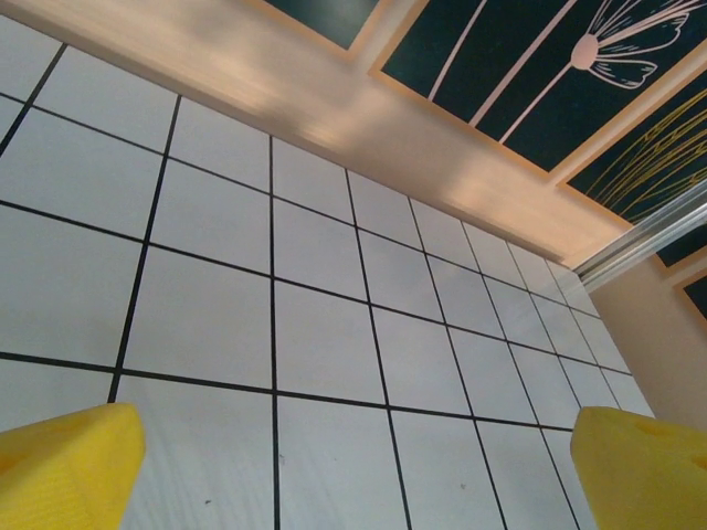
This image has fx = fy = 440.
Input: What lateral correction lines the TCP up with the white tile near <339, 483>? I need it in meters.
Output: 0.010 left
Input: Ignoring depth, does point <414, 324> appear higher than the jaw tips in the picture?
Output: yes
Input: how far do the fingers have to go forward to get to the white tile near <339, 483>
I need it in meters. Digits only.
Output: 0.126
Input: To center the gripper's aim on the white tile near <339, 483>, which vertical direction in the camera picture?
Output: down
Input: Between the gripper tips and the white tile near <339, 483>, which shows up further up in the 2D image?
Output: the gripper tips
